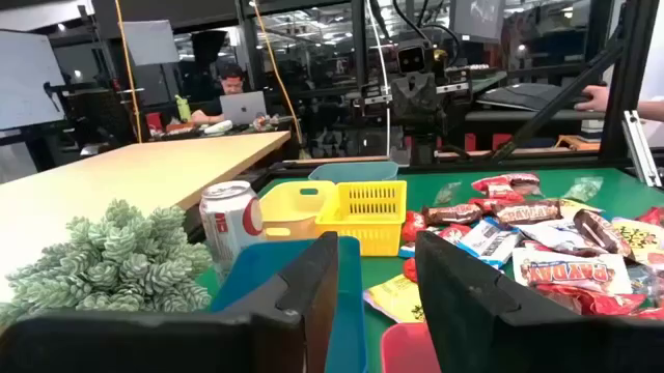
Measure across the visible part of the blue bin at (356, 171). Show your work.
Physical size ≈ 16.5 cm
Edges: (310, 174), (397, 170)
Size in pixels = sqrt((397 - 310)^2 + (174 - 170)^2) = 87 px
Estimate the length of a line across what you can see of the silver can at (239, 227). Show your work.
Physical size ≈ 6.2 cm
Edges: (207, 237), (262, 221)
Size in pixels = sqrt((262 - 207)^2 + (237 - 221)^2) = 57 px
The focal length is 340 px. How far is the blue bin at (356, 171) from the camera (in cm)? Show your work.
Depth = focal length * physical size / size in pixels = 340 * 16.5 / 87 = 64.5 cm
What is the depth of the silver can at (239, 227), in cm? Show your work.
Depth = focal length * physical size / size in pixels = 340 * 6.2 / 57 = 37.0 cm
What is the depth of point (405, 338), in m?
0.225
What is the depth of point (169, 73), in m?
3.416
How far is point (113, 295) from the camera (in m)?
0.248
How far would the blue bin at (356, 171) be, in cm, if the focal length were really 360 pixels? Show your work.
Depth = focal length * physical size / size in pixels = 360 * 16.5 / 87 = 68.3 cm
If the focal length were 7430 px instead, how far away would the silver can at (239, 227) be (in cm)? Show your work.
Depth = focal length * physical size / size in pixels = 7430 * 6.2 / 57 = 808.2 cm
